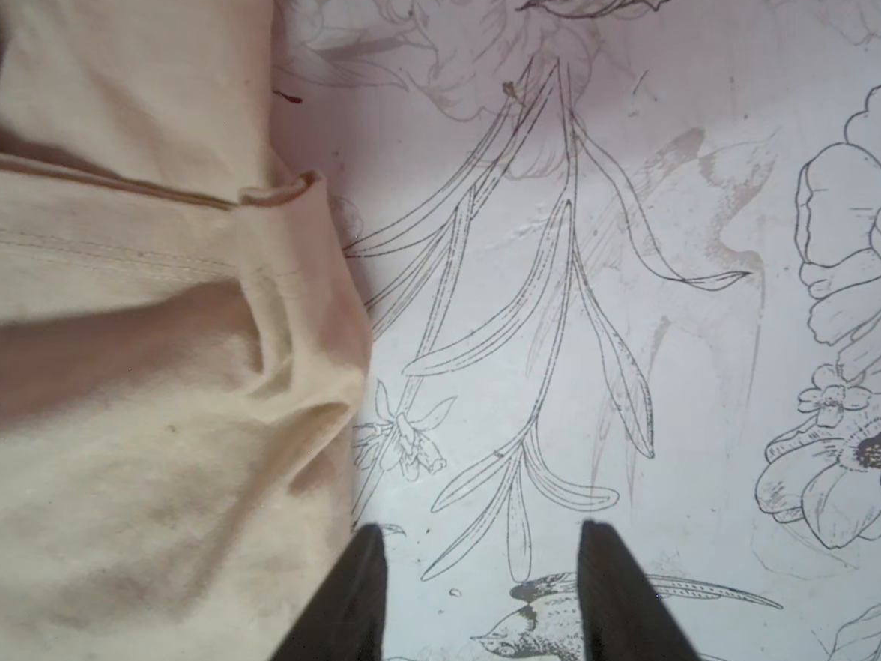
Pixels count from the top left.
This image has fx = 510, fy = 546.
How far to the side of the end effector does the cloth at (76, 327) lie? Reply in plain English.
From here, 12.2 centimeters left.
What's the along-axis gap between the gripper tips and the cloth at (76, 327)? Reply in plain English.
6.2 centimeters or so.
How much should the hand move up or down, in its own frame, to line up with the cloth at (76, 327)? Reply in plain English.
The cloth at (76, 327) is 0.7 centimeters up.
